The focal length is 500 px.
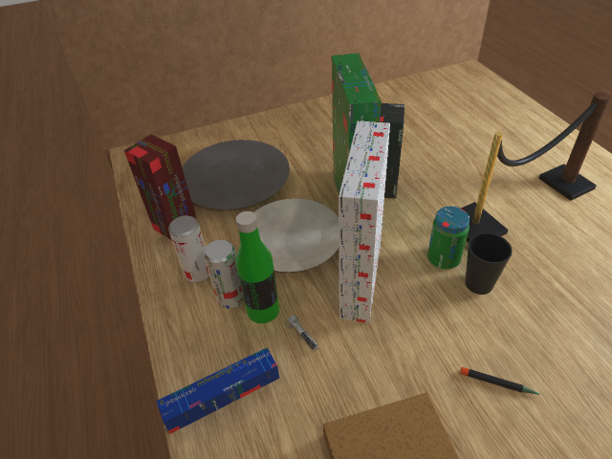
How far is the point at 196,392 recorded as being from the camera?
754 millimetres

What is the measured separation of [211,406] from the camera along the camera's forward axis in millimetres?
761

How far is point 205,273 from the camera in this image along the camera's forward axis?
3.124 feet

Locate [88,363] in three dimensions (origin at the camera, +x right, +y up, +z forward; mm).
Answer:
(-765, -473, 1765)

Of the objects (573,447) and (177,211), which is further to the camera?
(177,211)

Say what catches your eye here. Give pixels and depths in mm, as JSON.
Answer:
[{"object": "can", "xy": [224, 273], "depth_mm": 839}, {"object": "plate", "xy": [297, 233], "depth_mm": 1036}, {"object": "box", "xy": [361, 219], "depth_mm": 701}, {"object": "jar", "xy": [448, 237], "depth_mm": 886}]

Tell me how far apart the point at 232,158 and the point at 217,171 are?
6.1cm

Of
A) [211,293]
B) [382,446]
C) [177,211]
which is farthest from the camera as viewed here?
[177,211]

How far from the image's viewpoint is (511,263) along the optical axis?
95.4 cm

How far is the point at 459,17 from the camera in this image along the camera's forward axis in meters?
1.433

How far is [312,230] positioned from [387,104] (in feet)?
0.996

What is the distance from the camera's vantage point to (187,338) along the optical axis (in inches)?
34.32

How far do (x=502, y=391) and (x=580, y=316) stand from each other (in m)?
0.221

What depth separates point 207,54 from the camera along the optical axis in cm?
122.8

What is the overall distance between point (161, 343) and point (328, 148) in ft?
2.088

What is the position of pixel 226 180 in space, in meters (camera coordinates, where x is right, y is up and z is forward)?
(-0.189, 0.116, 1.175)

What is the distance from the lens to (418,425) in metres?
0.700

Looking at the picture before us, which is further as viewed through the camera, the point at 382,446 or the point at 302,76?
the point at 302,76
